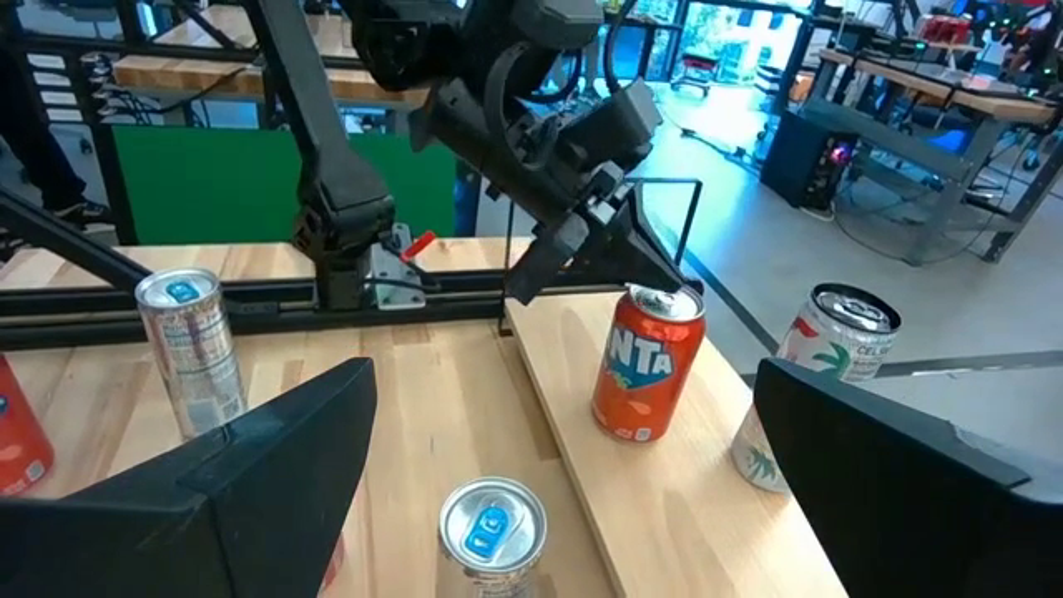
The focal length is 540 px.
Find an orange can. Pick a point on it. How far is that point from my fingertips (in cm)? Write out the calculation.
Where the fingertips would meet: pixel (580, 386), depth ≈ 10.9 cm
Orange can: pixel (658, 318), depth ≈ 37.2 cm
Ahead = object depth − fingertip depth = 37.2 − 10.9 = 26.3 cm
Right of the fingertips ≈ 7.9 cm
Down from the fingertips ≈ -0.2 cm
Total distance = √(ahead² + right² + down²) = √(26.3² + 7.9² + (-0.2)²) = 27.5 cm
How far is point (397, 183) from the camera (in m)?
1.498
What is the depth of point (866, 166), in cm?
320.5
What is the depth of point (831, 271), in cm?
265.4
